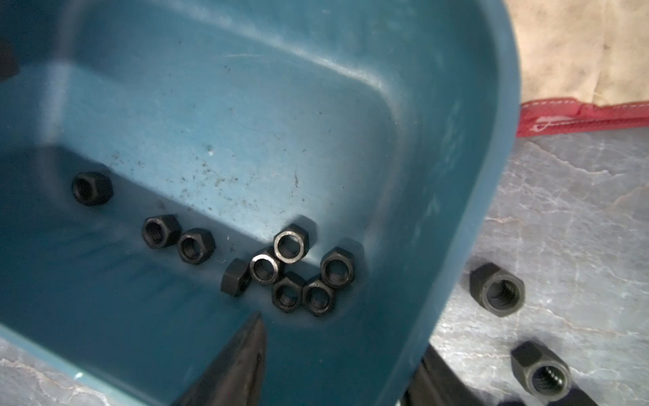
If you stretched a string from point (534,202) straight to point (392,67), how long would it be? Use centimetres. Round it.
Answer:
10 centimetres
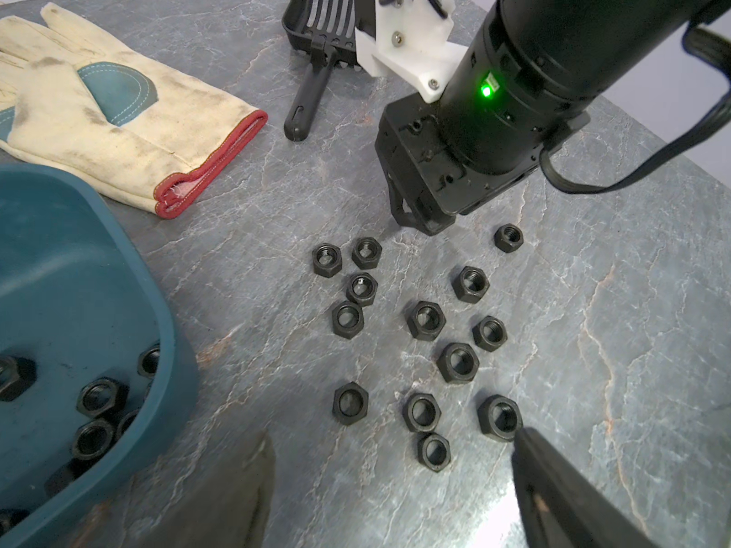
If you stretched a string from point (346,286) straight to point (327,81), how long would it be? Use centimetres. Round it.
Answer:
21 centimetres
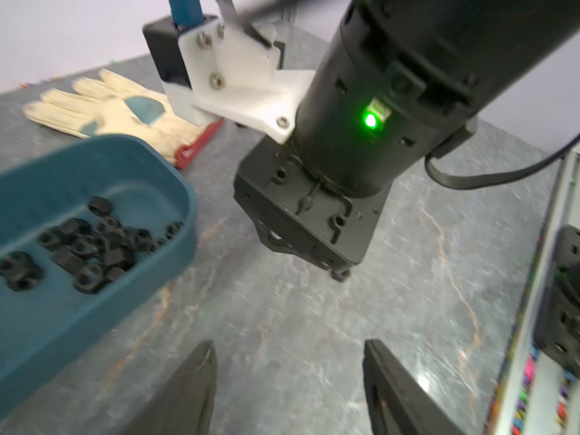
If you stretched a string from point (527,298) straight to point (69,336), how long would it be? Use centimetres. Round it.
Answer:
43 centimetres
